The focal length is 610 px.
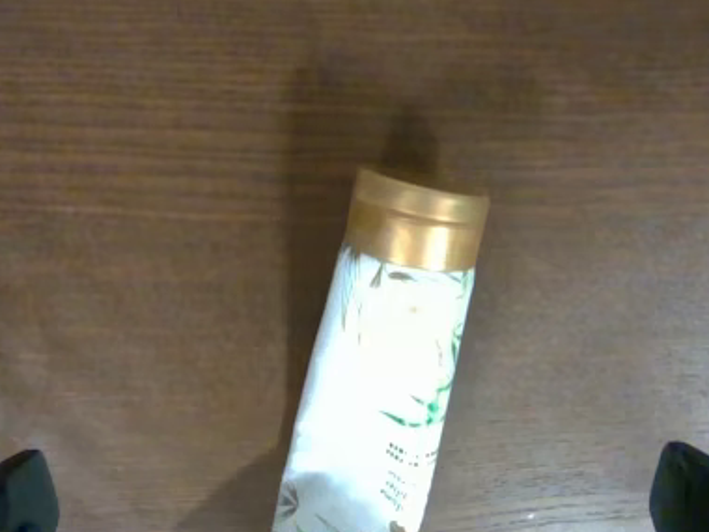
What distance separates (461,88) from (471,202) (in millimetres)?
60

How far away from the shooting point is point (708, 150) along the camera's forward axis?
0.244 meters

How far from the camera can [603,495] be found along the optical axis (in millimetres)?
276

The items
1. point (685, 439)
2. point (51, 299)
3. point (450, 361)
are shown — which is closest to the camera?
point (450, 361)

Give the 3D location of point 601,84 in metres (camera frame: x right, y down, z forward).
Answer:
(0.097, -0.071, 0.236)

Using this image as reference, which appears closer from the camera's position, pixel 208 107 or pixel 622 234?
pixel 208 107

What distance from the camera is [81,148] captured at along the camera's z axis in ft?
0.752

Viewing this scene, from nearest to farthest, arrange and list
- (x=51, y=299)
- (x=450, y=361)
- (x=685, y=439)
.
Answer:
1. (x=450, y=361)
2. (x=51, y=299)
3. (x=685, y=439)

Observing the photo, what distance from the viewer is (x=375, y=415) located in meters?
0.218

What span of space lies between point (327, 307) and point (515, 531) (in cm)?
14.4

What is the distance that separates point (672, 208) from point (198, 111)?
0.194 m

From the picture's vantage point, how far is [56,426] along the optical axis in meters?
0.253

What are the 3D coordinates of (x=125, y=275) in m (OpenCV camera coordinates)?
(-0.091, 0.004, 0.241)

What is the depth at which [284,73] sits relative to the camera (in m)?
0.228

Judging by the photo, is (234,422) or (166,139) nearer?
(166,139)

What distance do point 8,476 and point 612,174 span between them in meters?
0.231

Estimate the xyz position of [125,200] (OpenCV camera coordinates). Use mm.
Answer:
(-88, -25, 234)

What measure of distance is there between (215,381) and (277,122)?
10.9 cm

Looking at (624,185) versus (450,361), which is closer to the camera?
(450,361)

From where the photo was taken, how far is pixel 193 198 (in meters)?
0.236

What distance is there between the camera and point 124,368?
249 mm

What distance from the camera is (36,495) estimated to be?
3.58 inches

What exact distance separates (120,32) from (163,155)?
4.6 centimetres
